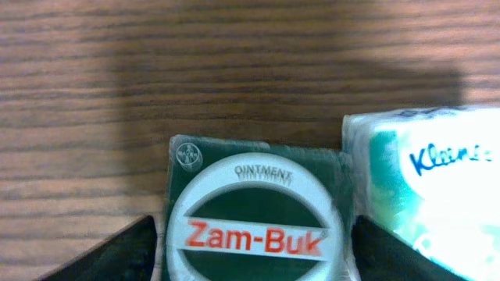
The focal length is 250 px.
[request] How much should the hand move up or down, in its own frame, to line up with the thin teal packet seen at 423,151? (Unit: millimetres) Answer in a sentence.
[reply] The thin teal packet seen at 423,151 is 36 mm up.
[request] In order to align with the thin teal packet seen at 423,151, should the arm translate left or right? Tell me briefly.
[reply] Confirmed: right.
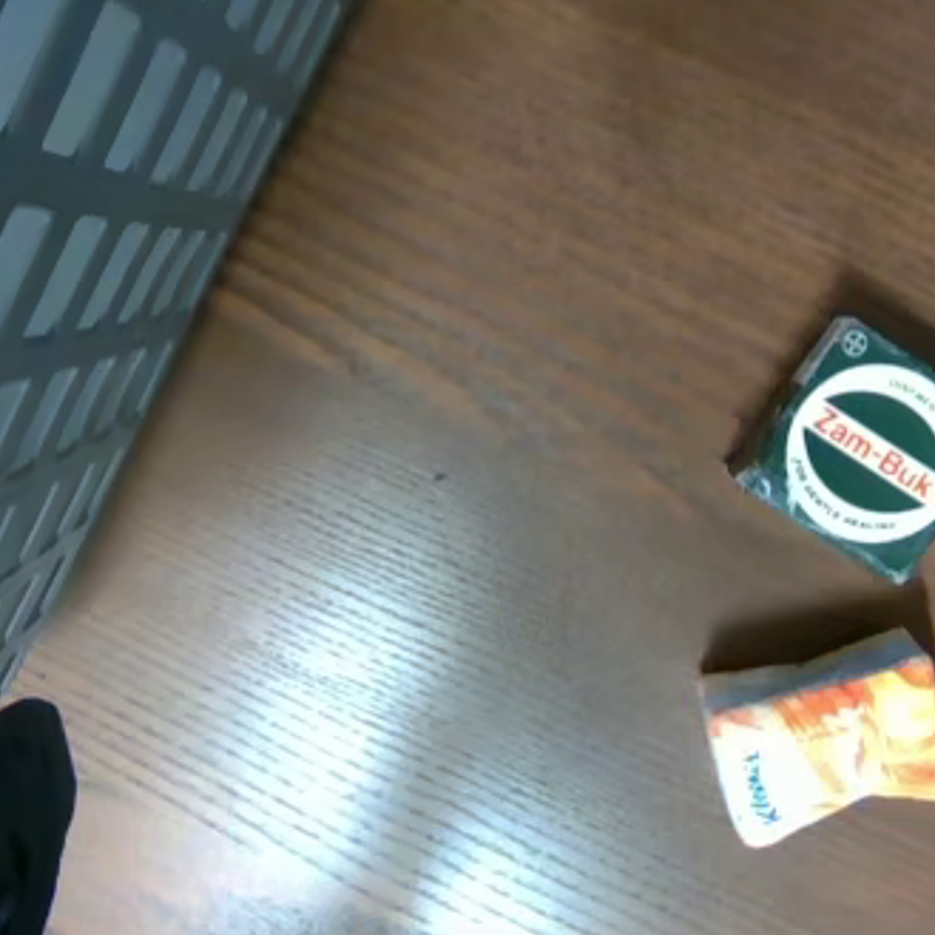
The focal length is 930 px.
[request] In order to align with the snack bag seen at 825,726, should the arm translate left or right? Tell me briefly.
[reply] Confirmed: right.
